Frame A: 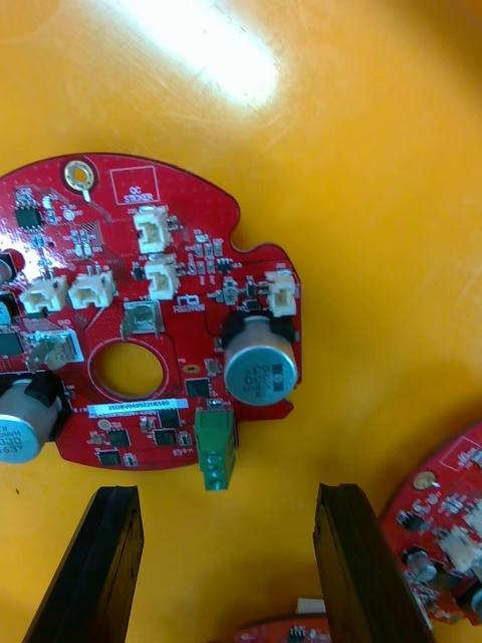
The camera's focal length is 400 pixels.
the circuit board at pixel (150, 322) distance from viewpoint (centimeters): 10
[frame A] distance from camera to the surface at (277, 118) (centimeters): 9
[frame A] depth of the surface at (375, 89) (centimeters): 9
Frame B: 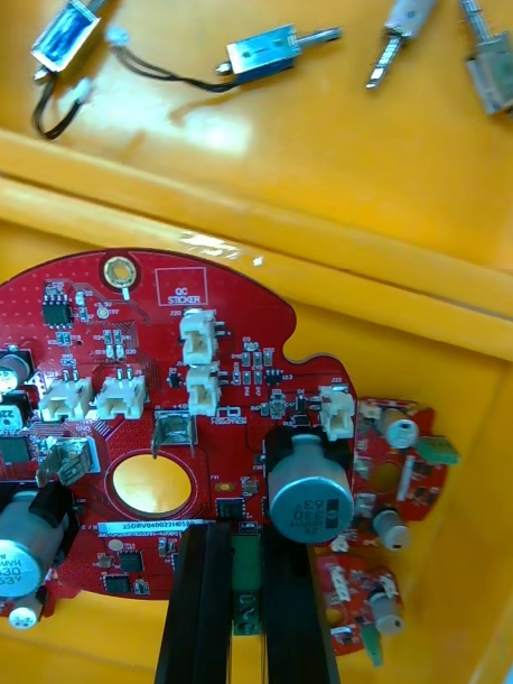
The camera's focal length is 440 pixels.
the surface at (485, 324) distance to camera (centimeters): 17
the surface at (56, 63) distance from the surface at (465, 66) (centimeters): 19
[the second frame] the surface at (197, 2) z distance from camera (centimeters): 20
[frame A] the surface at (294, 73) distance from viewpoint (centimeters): 9
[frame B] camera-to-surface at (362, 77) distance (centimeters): 21
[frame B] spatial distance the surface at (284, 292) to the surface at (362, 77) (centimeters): 12
